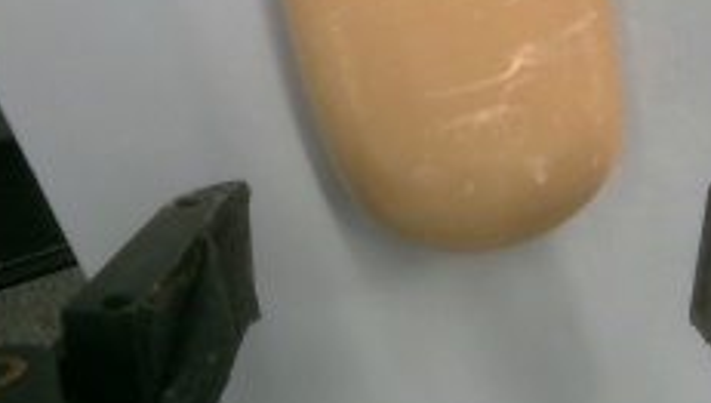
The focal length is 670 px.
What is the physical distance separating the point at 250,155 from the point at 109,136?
31mm

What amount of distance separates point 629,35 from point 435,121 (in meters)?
0.065

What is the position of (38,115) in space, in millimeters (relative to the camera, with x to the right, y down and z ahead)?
(-68, -19, 150)

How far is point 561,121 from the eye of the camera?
12.3cm

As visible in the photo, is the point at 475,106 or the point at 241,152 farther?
the point at 241,152

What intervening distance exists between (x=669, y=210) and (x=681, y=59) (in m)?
0.038

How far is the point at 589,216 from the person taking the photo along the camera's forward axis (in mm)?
163

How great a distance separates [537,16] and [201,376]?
0.084m

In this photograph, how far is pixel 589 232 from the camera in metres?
0.164

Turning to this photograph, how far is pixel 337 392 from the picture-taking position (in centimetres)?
17.1

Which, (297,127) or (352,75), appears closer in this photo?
(352,75)

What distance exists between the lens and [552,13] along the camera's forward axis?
0.397 ft

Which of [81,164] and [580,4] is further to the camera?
[81,164]

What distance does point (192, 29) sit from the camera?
0.148 m

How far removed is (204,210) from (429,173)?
1.84 inches

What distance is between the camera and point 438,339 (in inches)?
6.64

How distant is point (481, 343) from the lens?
17.0cm

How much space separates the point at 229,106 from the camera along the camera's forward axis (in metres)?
0.152

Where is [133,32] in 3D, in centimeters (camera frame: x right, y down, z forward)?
(-4.7, -3.7, 14.7)

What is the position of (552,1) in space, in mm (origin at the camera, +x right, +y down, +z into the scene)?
(37, -37, 121)

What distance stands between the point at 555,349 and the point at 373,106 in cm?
8.8
